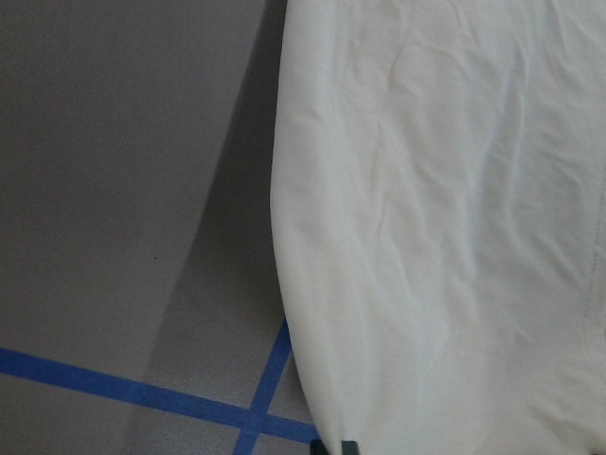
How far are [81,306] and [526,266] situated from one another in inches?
9.90

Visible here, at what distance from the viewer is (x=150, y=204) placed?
0.635 feet

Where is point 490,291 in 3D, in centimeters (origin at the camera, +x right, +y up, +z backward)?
(11.4, -3.7, -26.8)

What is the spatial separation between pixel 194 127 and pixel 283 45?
58 millimetres

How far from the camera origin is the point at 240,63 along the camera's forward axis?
204 mm

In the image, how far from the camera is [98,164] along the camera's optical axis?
0.186 meters

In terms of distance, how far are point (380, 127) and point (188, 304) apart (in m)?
0.132

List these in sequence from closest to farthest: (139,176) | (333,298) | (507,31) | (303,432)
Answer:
(333,298) → (139,176) → (303,432) → (507,31)

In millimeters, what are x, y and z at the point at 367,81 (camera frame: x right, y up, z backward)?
(33, 77, -230)

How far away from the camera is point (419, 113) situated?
0.241m

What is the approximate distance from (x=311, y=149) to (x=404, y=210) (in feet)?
0.245

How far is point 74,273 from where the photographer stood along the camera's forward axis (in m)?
0.187

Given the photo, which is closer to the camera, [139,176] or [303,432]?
[139,176]

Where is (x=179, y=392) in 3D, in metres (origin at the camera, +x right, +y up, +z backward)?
(-0.058, -0.076, -0.206)

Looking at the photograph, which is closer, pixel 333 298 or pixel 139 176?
pixel 333 298

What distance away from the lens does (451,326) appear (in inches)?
10.10

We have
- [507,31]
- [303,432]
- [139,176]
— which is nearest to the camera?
[139,176]

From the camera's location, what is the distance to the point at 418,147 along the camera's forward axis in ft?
0.792

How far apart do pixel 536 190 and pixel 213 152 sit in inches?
7.99

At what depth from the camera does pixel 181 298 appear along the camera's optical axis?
203mm

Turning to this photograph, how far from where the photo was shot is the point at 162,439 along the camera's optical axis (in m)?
0.204

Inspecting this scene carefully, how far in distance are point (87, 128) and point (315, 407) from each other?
14.4 centimetres
